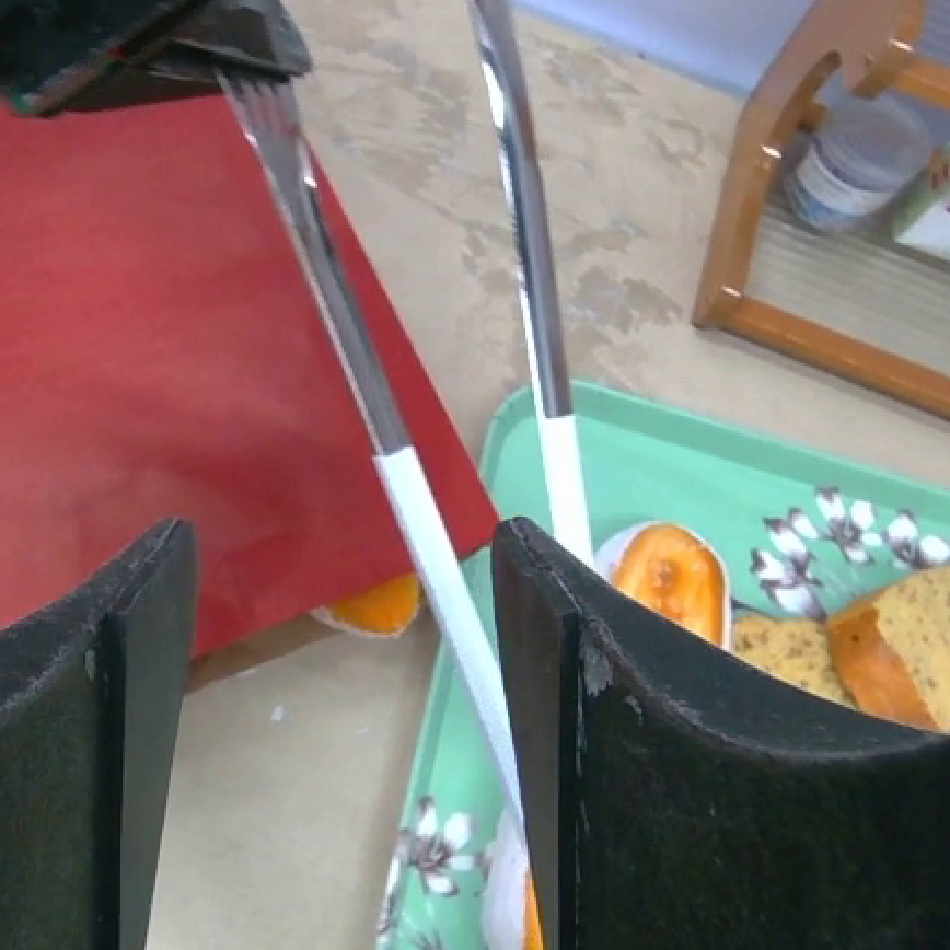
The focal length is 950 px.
If one sentence says the loaf at [940, 649] is not left of centre and another says the loaf at [940, 649] is not right of centre, which sentence is wrong, the first or the second?
=> The second.
Would the tray at [817, 524] be right of centre in a horizontally flipped copy of this image?
=> No.
